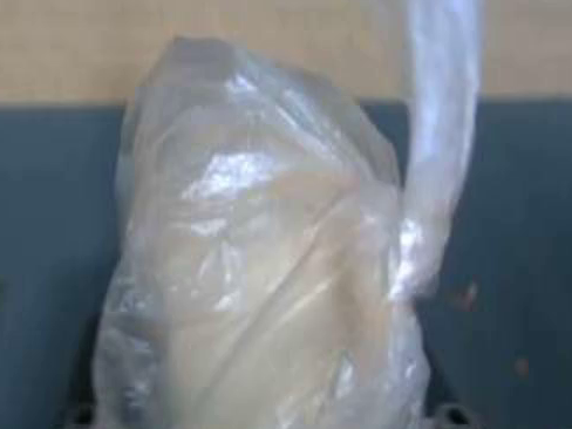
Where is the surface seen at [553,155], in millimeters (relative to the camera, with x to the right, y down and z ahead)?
(91, -14, 217)

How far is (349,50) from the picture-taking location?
0.765 ft

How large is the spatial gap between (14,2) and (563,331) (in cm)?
20.8

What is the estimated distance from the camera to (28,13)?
0.702 feet

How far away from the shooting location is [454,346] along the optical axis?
0.163 m

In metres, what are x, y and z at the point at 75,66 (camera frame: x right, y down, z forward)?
(-0.076, -0.040, 0.202)

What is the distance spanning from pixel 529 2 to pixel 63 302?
223mm

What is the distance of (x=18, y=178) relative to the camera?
0.545ft

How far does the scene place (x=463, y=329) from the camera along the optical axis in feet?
0.549

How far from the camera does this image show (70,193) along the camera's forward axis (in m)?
0.168

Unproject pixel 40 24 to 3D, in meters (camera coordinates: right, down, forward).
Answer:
(-0.094, -0.055, 0.212)

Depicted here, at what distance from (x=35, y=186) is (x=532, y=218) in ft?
0.516

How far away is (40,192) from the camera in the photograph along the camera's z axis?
0.542 ft

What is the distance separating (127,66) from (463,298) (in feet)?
0.419

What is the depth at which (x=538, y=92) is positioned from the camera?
0.238 m

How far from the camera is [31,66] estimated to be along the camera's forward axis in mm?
197

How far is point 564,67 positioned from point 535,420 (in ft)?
0.438
